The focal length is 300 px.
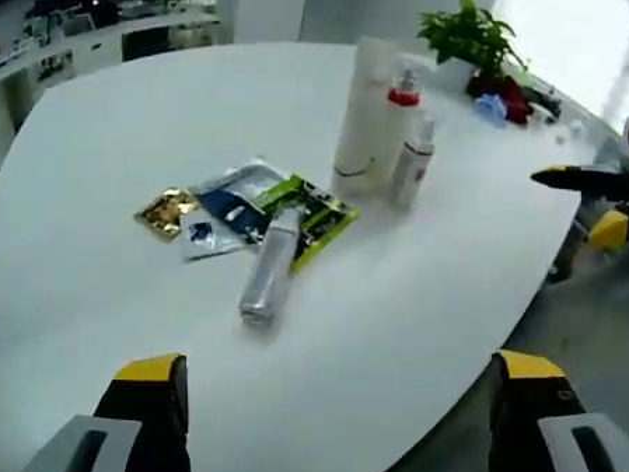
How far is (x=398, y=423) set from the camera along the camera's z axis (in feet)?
0.591

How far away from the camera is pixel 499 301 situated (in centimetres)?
26.9

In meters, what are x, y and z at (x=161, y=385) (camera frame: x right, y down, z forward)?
(-0.050, 0.048, 0.077)

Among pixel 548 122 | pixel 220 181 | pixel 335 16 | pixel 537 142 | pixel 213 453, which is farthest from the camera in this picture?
pixel 335 16

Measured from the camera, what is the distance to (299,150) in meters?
0.412

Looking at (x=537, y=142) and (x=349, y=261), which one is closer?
(x=349, y=261)

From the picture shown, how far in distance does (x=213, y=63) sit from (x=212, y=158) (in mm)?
525

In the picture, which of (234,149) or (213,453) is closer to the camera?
(213,453)

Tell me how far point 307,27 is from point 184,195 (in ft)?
11.755

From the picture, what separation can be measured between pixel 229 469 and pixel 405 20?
2978mm

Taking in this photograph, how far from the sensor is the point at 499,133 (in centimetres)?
65.9

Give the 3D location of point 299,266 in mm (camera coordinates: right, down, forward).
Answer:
(-14, 28, 270)

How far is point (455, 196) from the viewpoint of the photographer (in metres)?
0.393

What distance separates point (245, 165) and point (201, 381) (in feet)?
0.870

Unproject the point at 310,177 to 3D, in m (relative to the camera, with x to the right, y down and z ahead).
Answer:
(-0.005, -0.074, 0.369)

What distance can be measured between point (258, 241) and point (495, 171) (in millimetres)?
464

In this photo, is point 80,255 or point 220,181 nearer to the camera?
point 80,255

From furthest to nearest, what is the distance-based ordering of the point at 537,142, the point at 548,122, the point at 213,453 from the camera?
the point at 548,122 > the point at 537,142 > the point at 213,453

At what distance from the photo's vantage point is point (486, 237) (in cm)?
34.1

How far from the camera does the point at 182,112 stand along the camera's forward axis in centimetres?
46.1

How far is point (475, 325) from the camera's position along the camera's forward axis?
0.807ft

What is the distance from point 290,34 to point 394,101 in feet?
9.590

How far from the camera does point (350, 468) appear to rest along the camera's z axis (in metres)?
0.155
